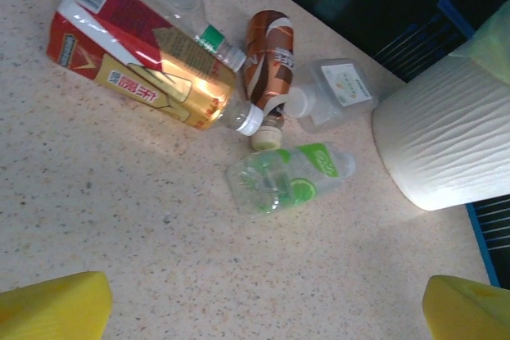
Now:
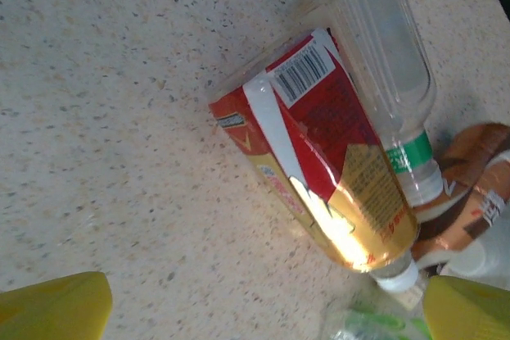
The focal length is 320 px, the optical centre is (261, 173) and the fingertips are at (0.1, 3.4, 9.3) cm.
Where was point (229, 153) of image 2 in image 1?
[85, 90]
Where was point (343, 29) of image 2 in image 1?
out of view
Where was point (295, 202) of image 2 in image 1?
[146, 90]
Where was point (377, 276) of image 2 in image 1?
[236, 126]
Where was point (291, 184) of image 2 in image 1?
[134, 71]
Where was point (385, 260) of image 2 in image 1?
[225, 98]
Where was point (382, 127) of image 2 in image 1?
[177, 24]
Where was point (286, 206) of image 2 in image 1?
[146, 104]
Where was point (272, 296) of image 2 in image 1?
[179, 178]
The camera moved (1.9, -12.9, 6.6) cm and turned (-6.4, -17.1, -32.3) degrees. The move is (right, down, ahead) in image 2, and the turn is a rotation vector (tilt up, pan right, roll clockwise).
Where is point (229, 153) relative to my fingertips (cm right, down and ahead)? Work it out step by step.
Match in image 1: (85, 90)
Lens distortion: small
Corrected for the turn = (85, 90) rotated by (6.4, 17.1, 32.3) degrees = (261, 7)
Parallax in y = 7 − 153 = -146 px
Pixels from centre = 7 − 173 = -166 px
Depth = (focal length × move down − pixels from centre × move ahead) / parallax = (320 × (-12.9) − (-166) × 6.6) / (-146) = (-4128 − (-1095.6)) / (-146) = -3032.4 / (-146) = 20.8 cm
Right of the camera = (x − centre x) × depth / focal length = (229 − 261) × 20.8 / 320 = -2.1 cm
Down from the camera = (y − centre y) × depth / focal length = (153 − 173) × 20.8 / 320 = -1.3 cm
Offset = (right, down, depth) − fingertips = (-2.1, -1.3, 20.8) − (0.1, 3.4, 9.3) = (-2.2, -4.7, 11.5) cm
Is that point where the fingertips would close? no
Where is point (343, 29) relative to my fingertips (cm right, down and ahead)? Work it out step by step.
Match in image 1: out of view, so can't triangulate
Depth by eye ≈ 18.1 cm
Right of the camera = (x − centre x) × depth / focal length = (343 − 261) × 18.1 / 320 = 4.6 cm
Down from the camera = (y − centre y) × depth / focal length = (29 − 173) × 18.1 / 320 = -8.1 cm
Offset = (right, down, depth) − fingertips = (4.6, -8.1, 18.1) − (0.1, 3.4, 9.3) = (4.5, -11.5, 8.8) cm
Is that point where the fingertips would close? no
